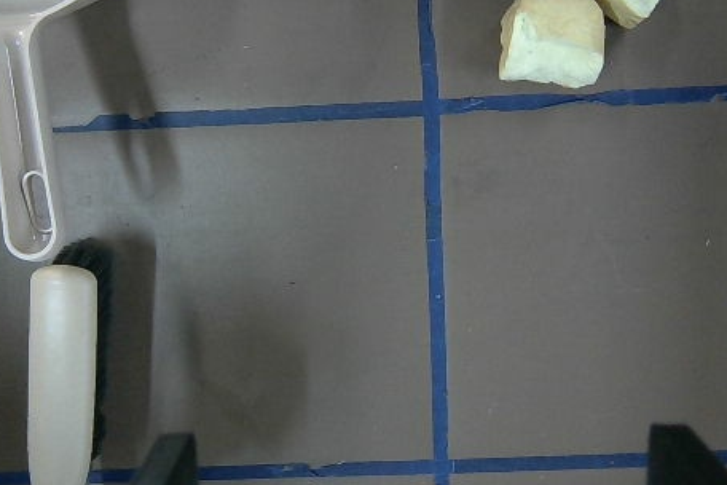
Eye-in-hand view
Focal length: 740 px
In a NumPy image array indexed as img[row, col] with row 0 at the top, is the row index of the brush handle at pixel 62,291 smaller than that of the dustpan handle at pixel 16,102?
No
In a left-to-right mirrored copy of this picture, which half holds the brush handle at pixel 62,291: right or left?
Right
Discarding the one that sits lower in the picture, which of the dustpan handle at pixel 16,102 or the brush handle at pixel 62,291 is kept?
The dustpan handle
